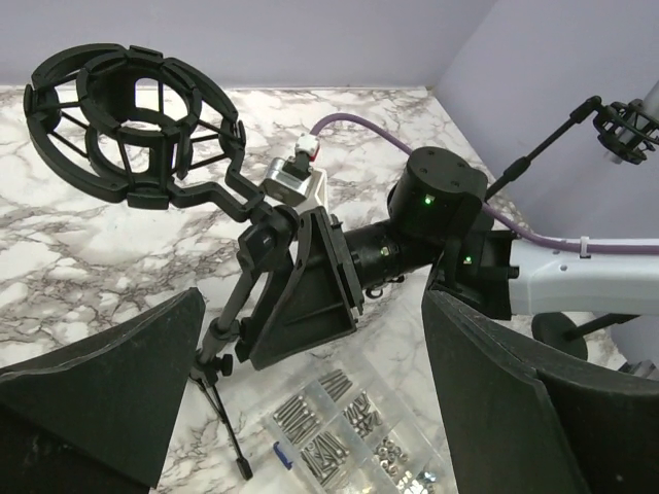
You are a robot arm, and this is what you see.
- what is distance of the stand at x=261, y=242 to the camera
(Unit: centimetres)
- 18.6 centimetres
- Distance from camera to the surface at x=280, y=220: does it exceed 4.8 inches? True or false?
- true
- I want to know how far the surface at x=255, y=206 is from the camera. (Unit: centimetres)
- 19.0 centimetres
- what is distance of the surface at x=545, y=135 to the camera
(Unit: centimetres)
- 81.1 centimetres
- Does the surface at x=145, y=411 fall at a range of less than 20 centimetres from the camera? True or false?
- true
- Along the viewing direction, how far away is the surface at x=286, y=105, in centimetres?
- 71.8 centimetres
